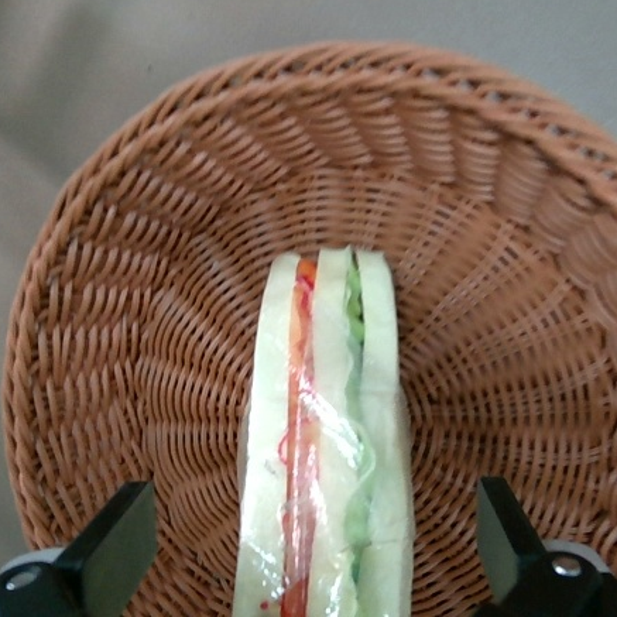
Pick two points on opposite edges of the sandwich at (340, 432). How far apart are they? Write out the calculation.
Physical size ≈ 5.3 cm
Opposite edges: (246, 430), (407, 435)
Apparent size = sqrt((407 - 246)^2 + (435 - 430)^2) = 161 px
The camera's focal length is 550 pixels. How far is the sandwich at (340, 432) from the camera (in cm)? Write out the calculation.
Depth = focal length * physical size / apparent size = 550 * 5.3 / 161 = 18.1 cm
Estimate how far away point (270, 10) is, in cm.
25.7
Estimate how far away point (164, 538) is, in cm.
27.1
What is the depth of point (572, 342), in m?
0.221
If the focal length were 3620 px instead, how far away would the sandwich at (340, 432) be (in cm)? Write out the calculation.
Depth = focal length * physical size / apparent size = 3620 * 5.3 / 161 = 119.2 cm
